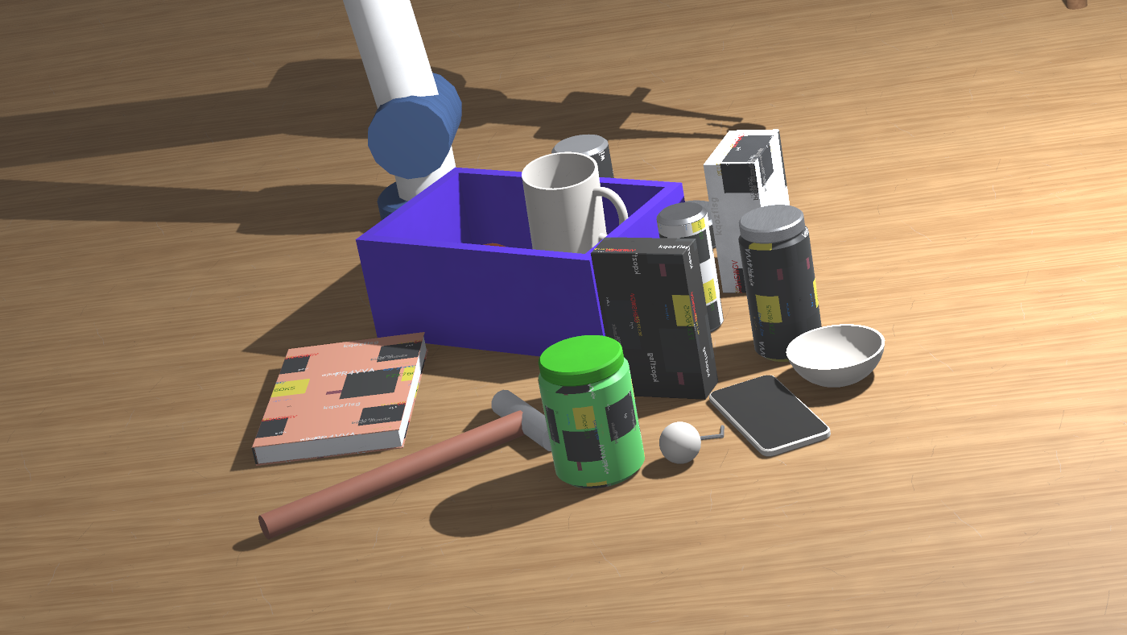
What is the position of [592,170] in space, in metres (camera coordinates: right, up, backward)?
(0.031, 0.159, -2.611)

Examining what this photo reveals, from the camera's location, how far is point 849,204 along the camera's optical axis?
279.7 cm

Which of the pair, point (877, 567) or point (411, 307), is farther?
point (411, 307)

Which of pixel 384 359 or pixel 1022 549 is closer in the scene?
pixel 1022 549

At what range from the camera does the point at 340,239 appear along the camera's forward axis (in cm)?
296.2

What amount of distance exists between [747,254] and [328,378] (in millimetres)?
472

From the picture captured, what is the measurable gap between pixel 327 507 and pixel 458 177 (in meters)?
0.575

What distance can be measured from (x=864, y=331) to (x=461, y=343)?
456 mm

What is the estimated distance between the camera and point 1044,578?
2.019 meters

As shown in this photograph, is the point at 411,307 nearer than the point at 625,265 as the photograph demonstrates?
No

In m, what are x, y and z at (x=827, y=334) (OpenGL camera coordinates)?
(0.267, -0.017, -2.439)

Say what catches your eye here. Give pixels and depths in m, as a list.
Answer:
- book (342, 400): 2.503 m
- box (657, 313): 2.390 m

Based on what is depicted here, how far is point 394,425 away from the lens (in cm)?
243.1

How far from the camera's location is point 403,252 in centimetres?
260.4

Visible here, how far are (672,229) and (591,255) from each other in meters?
0.140

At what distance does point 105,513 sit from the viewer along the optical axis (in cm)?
241.0

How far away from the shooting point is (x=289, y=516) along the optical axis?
229.8 centimetres

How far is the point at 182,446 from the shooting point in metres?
2.517
